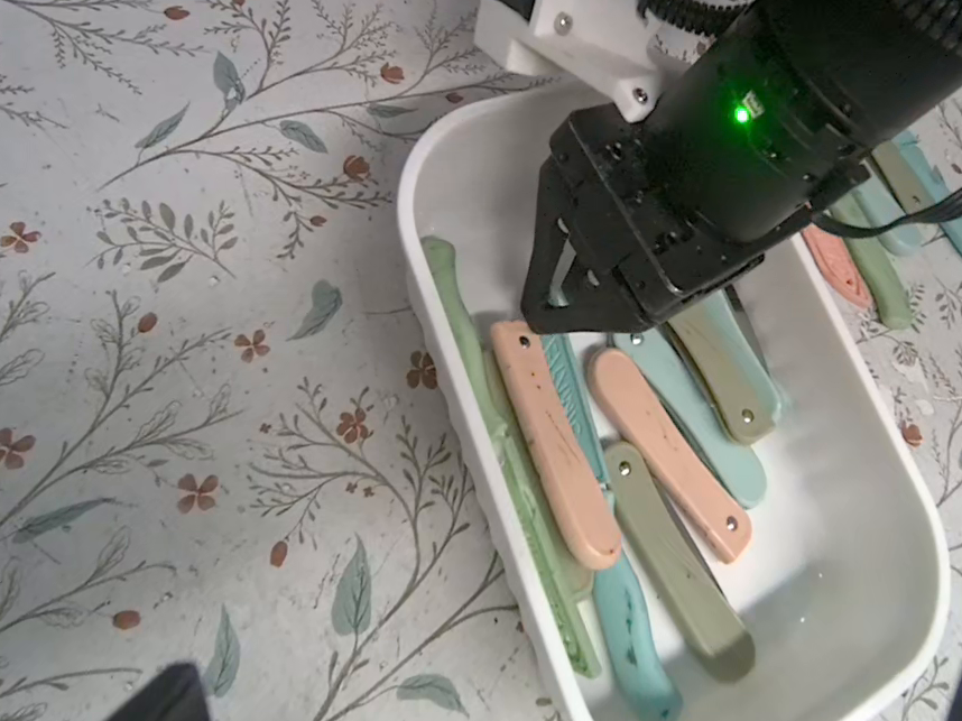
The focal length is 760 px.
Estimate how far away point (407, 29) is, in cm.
37.9
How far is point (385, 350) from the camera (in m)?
0.315
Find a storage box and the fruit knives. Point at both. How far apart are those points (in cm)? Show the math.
Storage box: at (819, 592), depth ≈ 32.3 cm
Fruit knives: at (552, 438), depth ≈ 30.2 cm
Gap across the image ≈ 13.1 cm
Depth gap = 32.3 − 30.2 = 2.1 cm
Straight-line distance = √(gap across the image² + depth gap²) = √(13.1² + 2.1²) = 13.3 cm
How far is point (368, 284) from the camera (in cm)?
32.3
